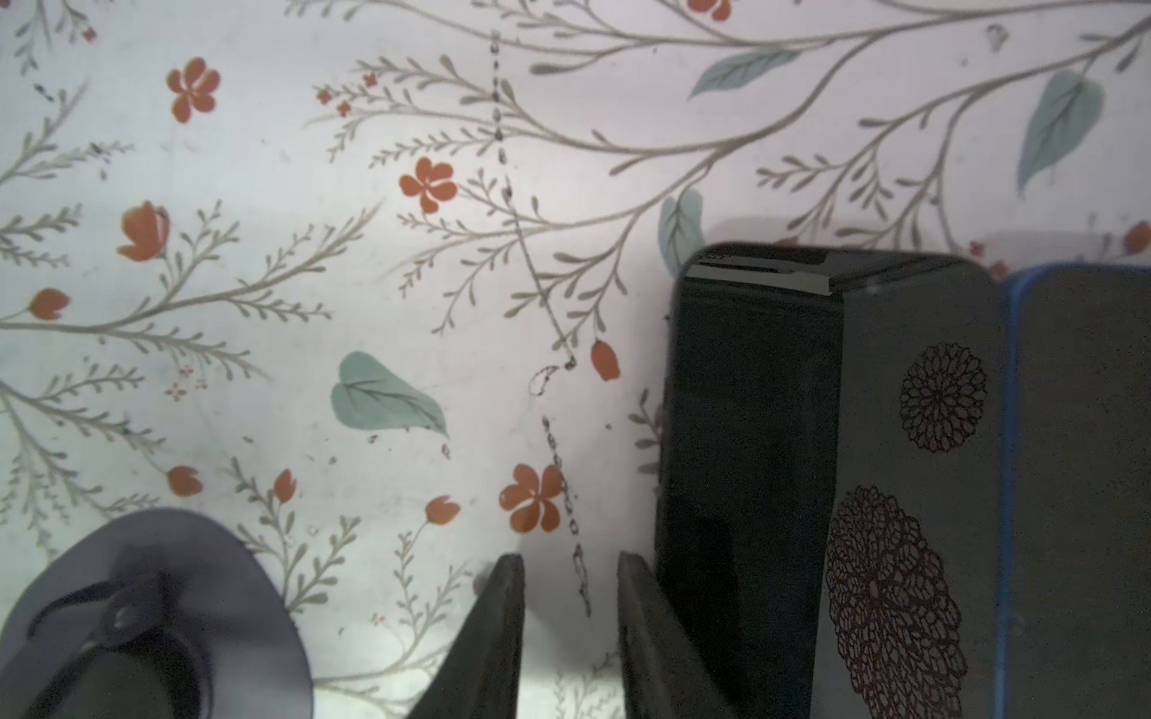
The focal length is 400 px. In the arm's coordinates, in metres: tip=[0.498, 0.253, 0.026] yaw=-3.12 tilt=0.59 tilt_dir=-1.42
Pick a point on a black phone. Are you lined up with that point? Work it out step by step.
Black phone: pixel (777, 405)
Going straight down, the gripper lands at: (569, 569)
Offset right in the image ≈ 0.049 m
Offset up in the image ≈ 0.038 m
Image right, in the arm's axes = (cos(yaw), sin(yaw)) = (cos(-3.12), sin(-3.12)) = (-1.000, -0.022)
Image up, in the arm's axes = (-sin(yaw), cos(yaw)) = (0.022, -1.000)
Move = offset right × image right + offset up × image up = 0.049 × (-1.000, -0.022) + 0.038 × (0.022, -1.000) = (-0.048, -0.039) m
Target = tip + move = (0.498, 0.253) + (-0.048, -0.039) = (0.450, 0.214) m
Length of the move = √((-0.048)² + (-0.039)²) = 0.062 m
Lined up (within 0.02 m)? 0.062 ≥ 0.02, so no
